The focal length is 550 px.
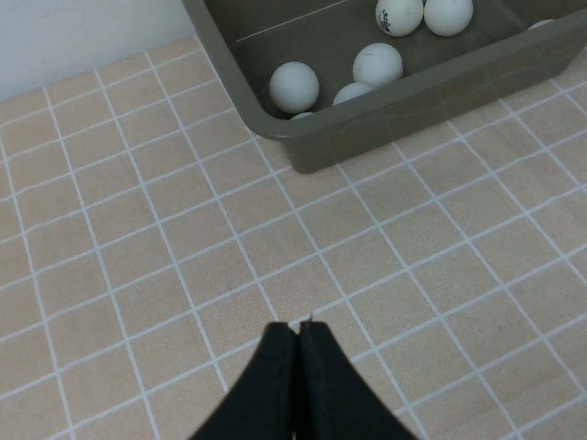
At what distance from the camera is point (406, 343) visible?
0.351m

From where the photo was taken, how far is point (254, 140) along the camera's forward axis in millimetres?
447

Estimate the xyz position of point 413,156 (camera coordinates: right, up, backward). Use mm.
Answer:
(92, 49, -427)

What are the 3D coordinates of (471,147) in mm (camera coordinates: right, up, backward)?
(136, 55, -427)

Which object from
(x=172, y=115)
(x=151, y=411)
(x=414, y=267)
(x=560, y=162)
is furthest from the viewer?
(x=172, y=115)

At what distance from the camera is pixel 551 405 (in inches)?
12.81

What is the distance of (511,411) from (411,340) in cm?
6.9

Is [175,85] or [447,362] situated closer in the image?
[447,362]

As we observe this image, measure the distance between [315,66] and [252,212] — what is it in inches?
6.08

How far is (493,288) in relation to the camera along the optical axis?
366mm

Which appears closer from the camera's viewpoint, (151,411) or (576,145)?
(151,411)

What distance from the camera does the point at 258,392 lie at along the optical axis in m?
0.086

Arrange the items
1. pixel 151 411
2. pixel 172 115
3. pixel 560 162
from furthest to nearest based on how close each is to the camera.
pixel 172 115 > pixel 560 162 > pixel 151 411

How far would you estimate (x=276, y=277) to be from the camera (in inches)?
15.02

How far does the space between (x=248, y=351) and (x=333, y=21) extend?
0.316 m

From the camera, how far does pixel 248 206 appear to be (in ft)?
1.357

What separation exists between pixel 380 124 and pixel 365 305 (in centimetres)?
12.9

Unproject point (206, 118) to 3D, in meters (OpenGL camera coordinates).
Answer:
(-0.073, 0.085, -0.463)

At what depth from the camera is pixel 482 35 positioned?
1.598 feet

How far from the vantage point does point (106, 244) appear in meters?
0.406

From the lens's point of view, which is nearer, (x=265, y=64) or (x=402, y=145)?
(x=402, y=145)

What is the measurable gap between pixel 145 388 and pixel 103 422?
0.031m

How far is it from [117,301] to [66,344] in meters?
0.042
